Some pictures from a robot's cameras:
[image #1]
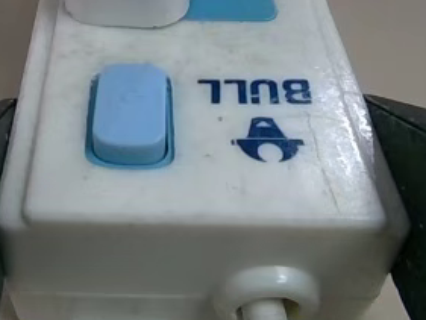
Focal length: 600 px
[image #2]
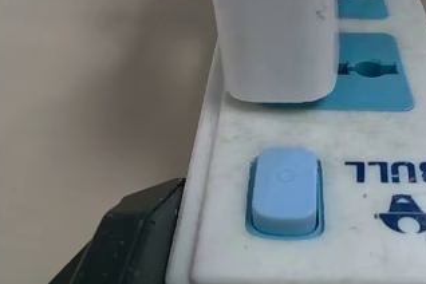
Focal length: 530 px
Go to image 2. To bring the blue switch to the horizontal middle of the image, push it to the left.
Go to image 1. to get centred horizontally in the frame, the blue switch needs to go right.
